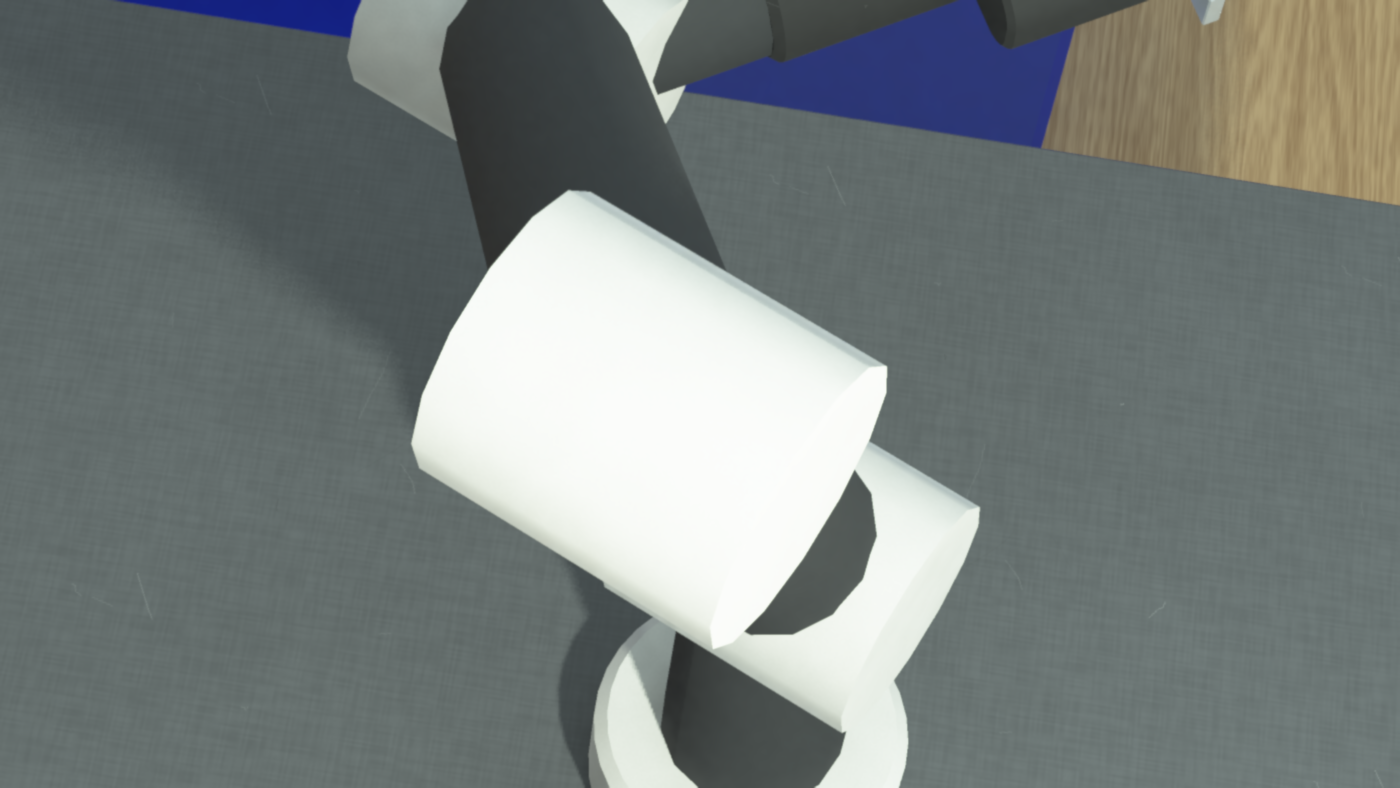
1. How far from pixel 999,420 is pixel 1236,153?
A. 102cm B. 162cm
A
2. How far back from pixel 742,777 is pixel 1236,153 along the optical axis?
A. 211cm B. 398cm C. 112cm
C
3. If you measured from the camera, how much farther would pixel 1324,93 be than pixel 650,750?
A. 113cm B. 746cm C. 212cm D. 398cm
A
4. How far away from the viewer does pixel 617,674 sit?
A. 63cm B. 248cm C. 125cm
C
5. is the camera less than 200cm away from pixel 831,767
A. No B. Yes
B
6. Depth to pixel 999,420, please.
A. 75cm B. 42cm C. 136cm D. 245cm
C
